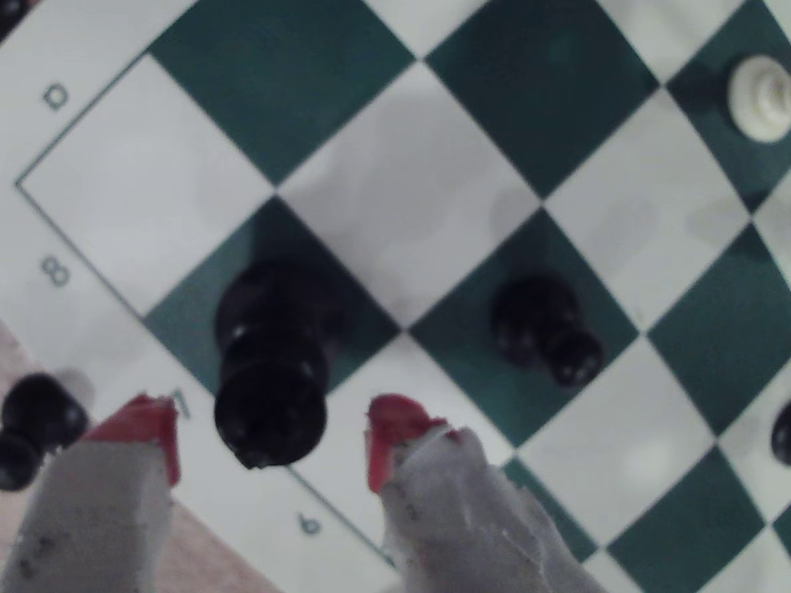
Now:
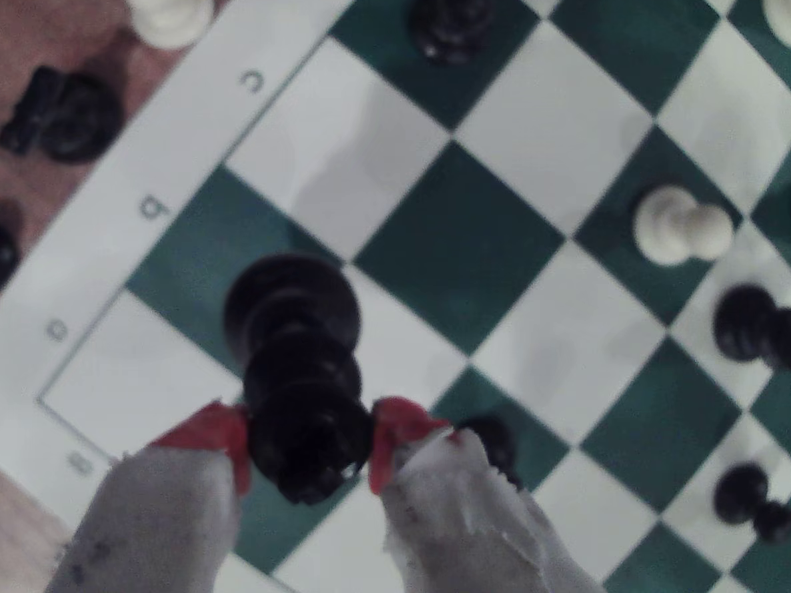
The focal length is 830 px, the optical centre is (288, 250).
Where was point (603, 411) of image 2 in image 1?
[676, 296]
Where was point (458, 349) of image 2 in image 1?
[531, 187]
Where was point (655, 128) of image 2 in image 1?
out of view
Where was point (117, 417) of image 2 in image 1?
[109, 213]
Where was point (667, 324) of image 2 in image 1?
[751, 210]
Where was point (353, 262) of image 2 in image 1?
[425, 59]
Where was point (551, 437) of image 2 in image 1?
[620, 316]
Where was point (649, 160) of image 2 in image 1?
[747, 26]
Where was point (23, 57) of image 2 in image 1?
out of view
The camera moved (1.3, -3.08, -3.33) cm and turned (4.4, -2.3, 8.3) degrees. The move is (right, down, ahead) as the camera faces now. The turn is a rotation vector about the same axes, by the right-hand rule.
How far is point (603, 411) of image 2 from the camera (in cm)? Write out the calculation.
Match in image 1: (676, 296)
Lens distortion: too large to triangulate
Depth by eye ≈ 18.8 cm
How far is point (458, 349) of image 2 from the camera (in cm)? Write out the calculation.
Match in image 1: (531, 187)
Lens distortion: too large to triangulate
Depth by eye ≈ 18.7 cm
